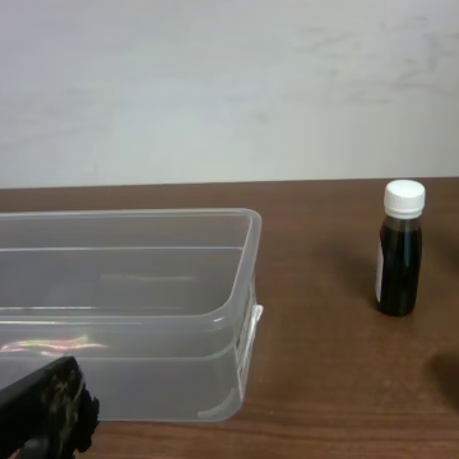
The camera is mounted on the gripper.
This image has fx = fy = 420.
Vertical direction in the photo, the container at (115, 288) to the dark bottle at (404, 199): up.
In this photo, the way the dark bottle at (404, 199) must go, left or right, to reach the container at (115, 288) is left.
